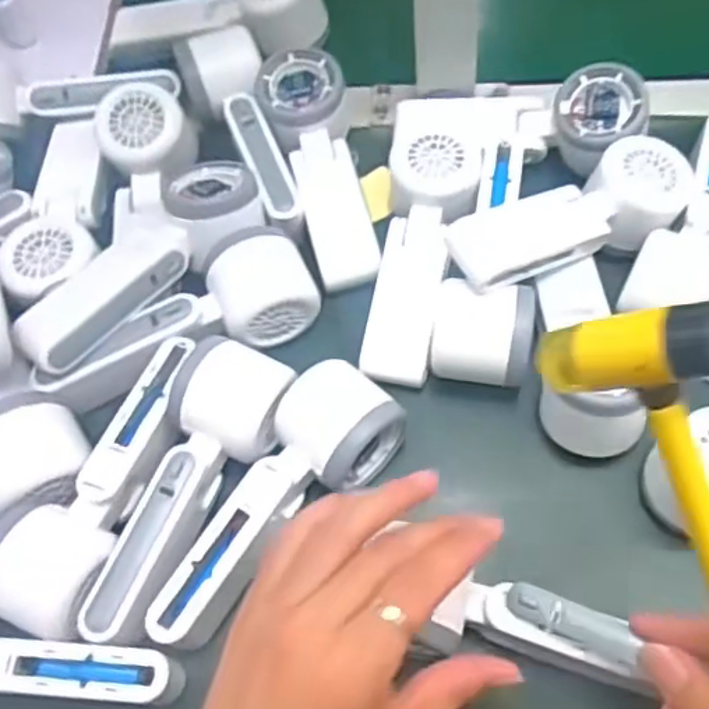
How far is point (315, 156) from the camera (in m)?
0.502
